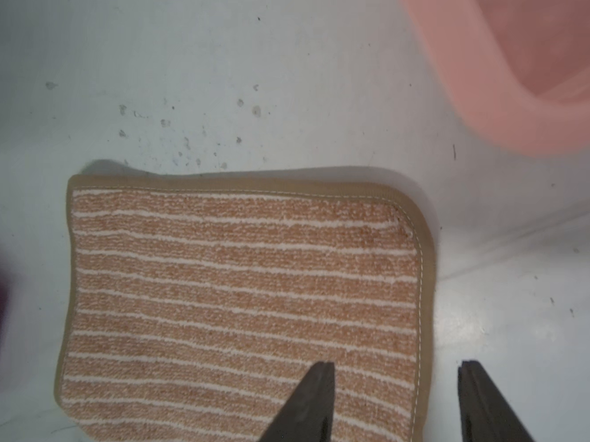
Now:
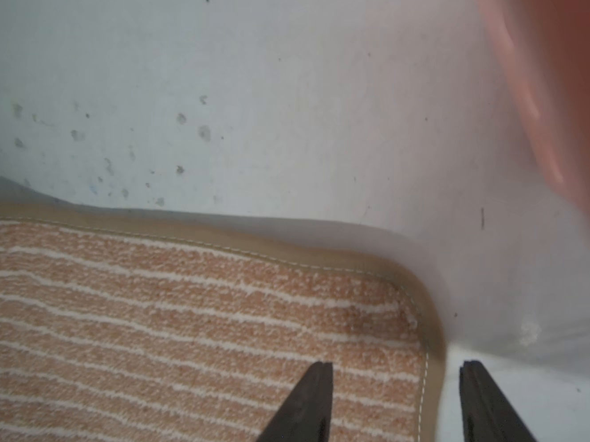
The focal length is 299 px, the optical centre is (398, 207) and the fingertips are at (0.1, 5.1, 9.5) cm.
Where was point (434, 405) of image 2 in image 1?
[429, 299]
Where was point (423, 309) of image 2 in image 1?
[417, 223]
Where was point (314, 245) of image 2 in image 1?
[336, 180]
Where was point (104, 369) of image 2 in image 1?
[179, 303]
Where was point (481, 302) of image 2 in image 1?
[460, 216]
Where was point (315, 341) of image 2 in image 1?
[339, 257]
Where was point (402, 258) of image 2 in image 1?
[400, 186]
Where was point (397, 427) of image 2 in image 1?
[403, 322]
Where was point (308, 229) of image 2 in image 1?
[332, 170]
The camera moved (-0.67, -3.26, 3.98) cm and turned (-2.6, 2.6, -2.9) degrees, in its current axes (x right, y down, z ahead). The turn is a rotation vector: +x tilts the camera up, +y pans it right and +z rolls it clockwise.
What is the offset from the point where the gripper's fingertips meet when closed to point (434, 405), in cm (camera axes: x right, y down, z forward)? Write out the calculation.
In image 1: (429, 299)
Lens distortion: small
Without the rotation = (429, 299) rotated by (2.6, -2.6, 2.9) degrees = (411, 285)
Shift in y = 285 - 405 = -120 px
Pixels from centre = 285 - 207 = 78 px
Depth = (focal length * move down - pixels from centre * move ahead) / shift = (299 * (-3.26) - 78 * 3.98) / (-120) = (-974.74 - 310.44) / (-120) = -1285.18 / (-120) = 10.7 cm
Right of the camera ~ 1.3 cm
Down from the camera ~ 6.6 cm
Offset = (right, down, depth) - fingertips = (1.3, 6.6, 10.7) - (0.1, 5.1, 9.5) = (1.2, 1.5, 1.2) cm
Is that point where the fingertips would close? no
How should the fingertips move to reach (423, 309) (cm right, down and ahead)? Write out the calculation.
In image 1: (417, 223)
Lens distortion: small
Without the rotation = (417, 223) rotated by (2.6, -2.6, 2.9) degrees = (403, 210)
Shift in y = 210 - 309 = -99 px
Pixels from centre = 210 - 207 = 3 px
Depth = (focal length * move down - pixels from centre * move ahead) / shift = (299 * (-3.26) - 3 * 3.98) / (-99) = (-974.74 - 11.94) / (-99) = -986.68 / (-99) = 10.0 cm
Right of the camera ~ 0.9 cm
Down from the camera ~ 3.2 cm
Offset = (right, down, depth) - fingertips = (0.9, 3.2, 10.0) - (0.1, 5.1, 9.5) = (0.8, -1.9, 0.5) cm
Is that point where the fingertips would close? maybe
